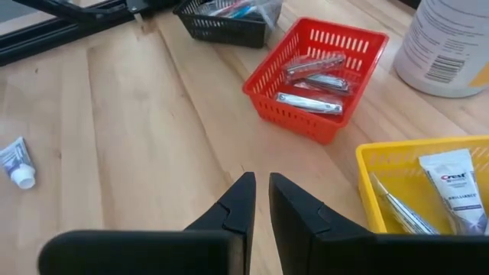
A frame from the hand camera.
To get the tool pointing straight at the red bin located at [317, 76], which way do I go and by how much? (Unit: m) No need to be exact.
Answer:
Right: 0.09 metres, up: 0.02 metres
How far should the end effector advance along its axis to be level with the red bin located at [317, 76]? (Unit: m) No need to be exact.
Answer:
0.23 metres
